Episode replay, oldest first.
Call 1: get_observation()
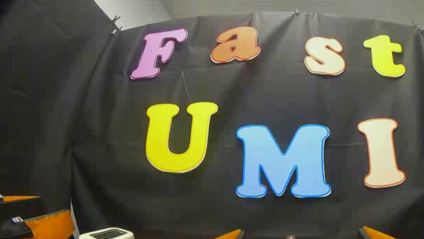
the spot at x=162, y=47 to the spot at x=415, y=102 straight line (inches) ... 50.4
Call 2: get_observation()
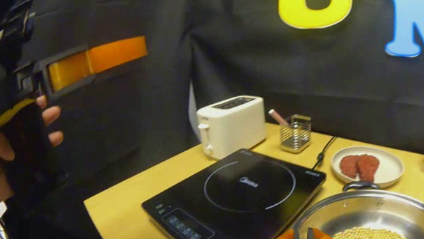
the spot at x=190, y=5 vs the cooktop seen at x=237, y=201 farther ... spot at x=190, y=5
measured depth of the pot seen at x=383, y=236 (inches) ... 9.6
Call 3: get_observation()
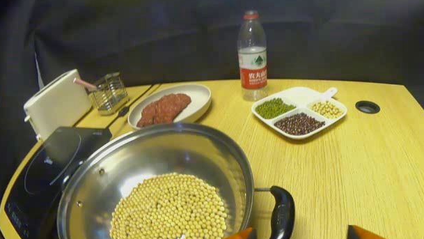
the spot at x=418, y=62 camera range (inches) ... 14.4
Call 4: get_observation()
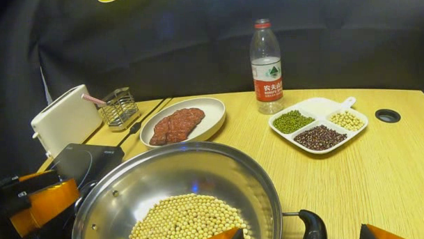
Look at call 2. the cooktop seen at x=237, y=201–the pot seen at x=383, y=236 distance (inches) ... 11.1
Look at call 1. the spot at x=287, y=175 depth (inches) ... 28.8
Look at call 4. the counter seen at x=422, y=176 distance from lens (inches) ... 7.6
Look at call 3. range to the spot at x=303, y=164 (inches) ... 11.5
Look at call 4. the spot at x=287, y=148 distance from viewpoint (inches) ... 13.9
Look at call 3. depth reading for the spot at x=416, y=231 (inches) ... 5.5
